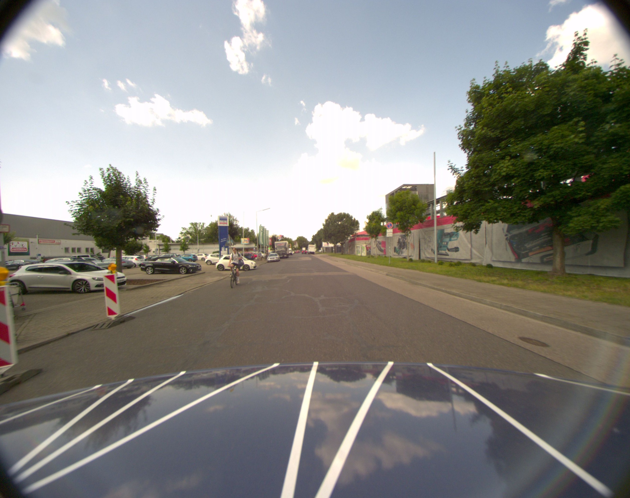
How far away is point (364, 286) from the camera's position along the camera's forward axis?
10.8m

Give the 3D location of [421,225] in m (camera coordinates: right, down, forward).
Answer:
(11.05, -2.72, 23.35)

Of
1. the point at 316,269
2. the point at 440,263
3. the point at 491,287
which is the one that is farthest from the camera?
the point at 316,269

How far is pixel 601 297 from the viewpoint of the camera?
672 cm

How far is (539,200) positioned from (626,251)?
162 inches

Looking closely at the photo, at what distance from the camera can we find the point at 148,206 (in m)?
13.6

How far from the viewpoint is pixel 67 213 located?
11488mm

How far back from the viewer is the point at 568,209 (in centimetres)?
874

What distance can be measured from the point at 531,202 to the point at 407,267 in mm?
10227

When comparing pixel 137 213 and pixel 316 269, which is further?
pixel 316 269

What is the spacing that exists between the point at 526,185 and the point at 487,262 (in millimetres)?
8833

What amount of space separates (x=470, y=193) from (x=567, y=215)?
10.8 ft

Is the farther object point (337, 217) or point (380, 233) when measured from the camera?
point (337, 217)

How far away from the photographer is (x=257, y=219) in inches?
1477

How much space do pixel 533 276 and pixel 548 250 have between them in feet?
6.79

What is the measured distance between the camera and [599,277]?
9.17 metres

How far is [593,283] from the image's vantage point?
8.28 meters

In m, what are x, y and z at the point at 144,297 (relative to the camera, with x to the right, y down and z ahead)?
(-7.28, 1.95, 9.39)

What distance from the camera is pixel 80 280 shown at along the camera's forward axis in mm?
9693

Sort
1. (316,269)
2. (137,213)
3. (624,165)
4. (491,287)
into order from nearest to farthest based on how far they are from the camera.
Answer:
1. (624,165)
2. (491,287)
3. (137,213)
4. (316,269)

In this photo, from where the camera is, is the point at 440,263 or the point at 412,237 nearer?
the point at 440,263

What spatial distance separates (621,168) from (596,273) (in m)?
5.33

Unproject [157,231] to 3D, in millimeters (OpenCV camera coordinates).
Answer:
(-10590, -1308, 14723)
